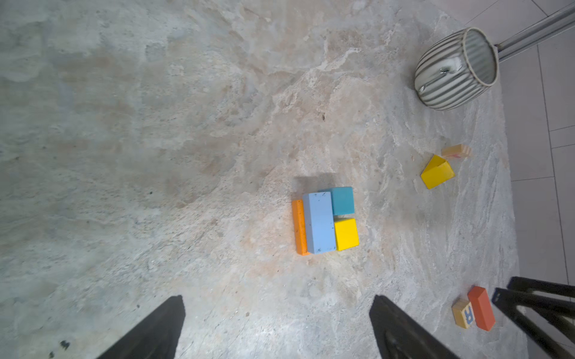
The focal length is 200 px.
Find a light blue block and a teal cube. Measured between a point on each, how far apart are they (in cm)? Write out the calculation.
Light blue block: pixel (319, 222), depth ≈ 21.7 cm
Teal cube: pixel (343, 200), depth ≈ 23.2 cm
Difference in the image plane ≈ 3.7 cm
Depth difference = 23.2 - 21.7 = 1.5 cm
Total distance = √(difference in the image plane² + depth difference²) = √(3.7² + 1.5²) = 4.0 cm
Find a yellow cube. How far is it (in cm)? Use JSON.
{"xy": [346, 233], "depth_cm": 23.0}
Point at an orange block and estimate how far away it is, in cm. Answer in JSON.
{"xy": [299, 226], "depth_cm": 22.5}
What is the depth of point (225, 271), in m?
0.20
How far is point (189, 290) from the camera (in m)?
0.19
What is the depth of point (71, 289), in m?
0.16
